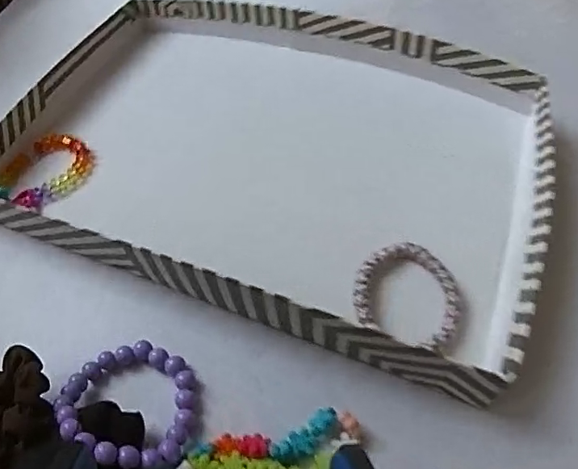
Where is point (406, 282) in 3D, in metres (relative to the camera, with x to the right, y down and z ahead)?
(0.059, 0.023, 0.242)

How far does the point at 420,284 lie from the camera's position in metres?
0.241

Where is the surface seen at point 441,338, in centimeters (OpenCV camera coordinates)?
(7.1, 4.5, 21.7)

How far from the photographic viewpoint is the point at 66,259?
0.258 metres

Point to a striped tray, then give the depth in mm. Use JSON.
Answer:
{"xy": [150, 263], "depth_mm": 224}

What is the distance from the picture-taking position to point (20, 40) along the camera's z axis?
428mm

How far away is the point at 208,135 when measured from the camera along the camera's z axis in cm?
31.2

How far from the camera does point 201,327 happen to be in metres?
0.229

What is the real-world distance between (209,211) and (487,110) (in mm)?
208

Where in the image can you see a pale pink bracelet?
(408, 297)

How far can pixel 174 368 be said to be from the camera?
0.696ft

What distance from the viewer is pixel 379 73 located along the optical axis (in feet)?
1.141

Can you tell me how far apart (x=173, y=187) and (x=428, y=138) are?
0.530 ft

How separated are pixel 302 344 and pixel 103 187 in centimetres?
15.9

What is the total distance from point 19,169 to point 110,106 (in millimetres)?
80

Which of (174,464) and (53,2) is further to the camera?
(53,2)

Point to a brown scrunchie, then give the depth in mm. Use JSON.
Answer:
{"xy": [3, 409], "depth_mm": 178}

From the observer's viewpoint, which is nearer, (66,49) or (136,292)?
(136,292)

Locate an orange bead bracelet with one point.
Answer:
(61, 168)

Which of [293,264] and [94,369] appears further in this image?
[293,264]

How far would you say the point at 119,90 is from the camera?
351 mm

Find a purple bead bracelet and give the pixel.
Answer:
(133, 409)
